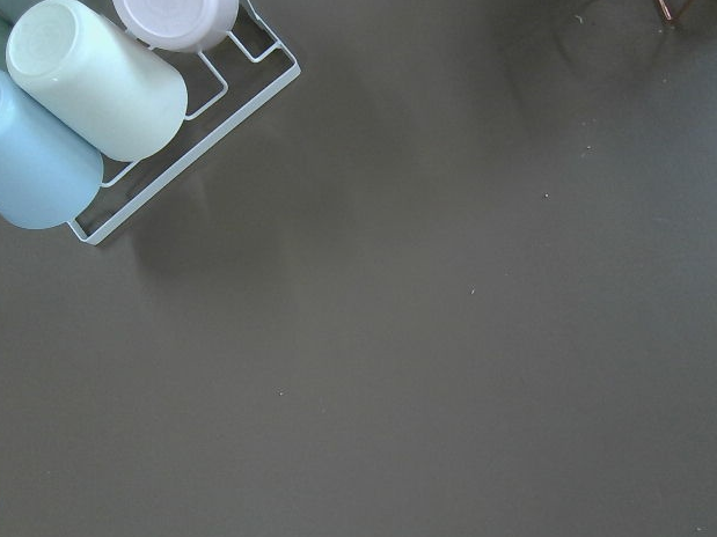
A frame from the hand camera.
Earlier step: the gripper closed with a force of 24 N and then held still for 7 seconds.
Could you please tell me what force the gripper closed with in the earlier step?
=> The gripper closed with a force of 24 N.
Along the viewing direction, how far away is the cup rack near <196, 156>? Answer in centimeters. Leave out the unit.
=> 44.6
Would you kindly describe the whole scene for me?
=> A plain, dark grey-brown surface fills most of the view, with a few tiny light specks scattered on it. In the upper left corner, pale-coloured cups rest on a white wire rack. A small part of a thin, copper-coloured object shows at the upper right edge.
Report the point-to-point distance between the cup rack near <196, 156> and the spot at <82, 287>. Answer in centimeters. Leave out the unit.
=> 14.3
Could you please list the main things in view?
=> Pastel cups, a white rack, a dark surface
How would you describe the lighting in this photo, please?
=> Soft and fairly dim, with faint shadows
